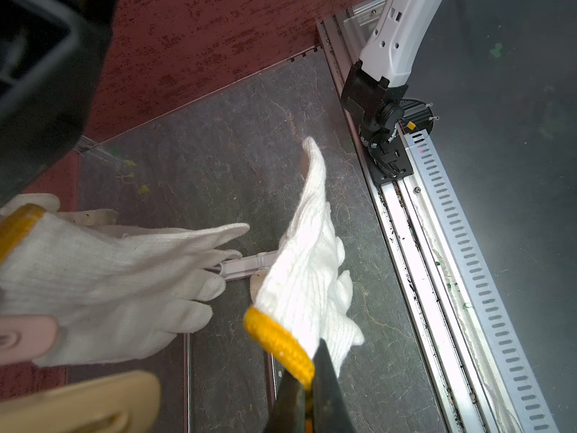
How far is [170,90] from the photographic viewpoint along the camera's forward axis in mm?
670

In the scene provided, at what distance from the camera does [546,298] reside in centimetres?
32.6

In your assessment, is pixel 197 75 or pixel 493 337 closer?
pixel 493 337

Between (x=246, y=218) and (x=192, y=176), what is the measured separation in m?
0.177

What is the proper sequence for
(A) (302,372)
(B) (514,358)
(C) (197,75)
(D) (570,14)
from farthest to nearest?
(C) (197,75) → (D) (570,14) → (B) (514,358) → (A) (302,372)

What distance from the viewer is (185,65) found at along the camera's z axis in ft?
2.024

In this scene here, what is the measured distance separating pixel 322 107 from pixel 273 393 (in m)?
0.524

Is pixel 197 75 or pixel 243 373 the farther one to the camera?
pixel 197 75

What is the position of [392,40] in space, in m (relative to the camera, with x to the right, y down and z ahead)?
(0.128, -0.201, 0.287)

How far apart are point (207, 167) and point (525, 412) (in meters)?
0.679

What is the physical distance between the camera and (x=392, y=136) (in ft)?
1.444

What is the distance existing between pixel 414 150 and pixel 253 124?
1.153 ft

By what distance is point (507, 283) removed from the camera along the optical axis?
0.345 meters

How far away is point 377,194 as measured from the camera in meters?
0.441

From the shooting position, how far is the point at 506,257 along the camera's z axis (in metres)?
0.353

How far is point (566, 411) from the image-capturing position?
29.4 cm

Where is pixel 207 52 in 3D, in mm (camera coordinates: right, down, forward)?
(-191, -368, 597)

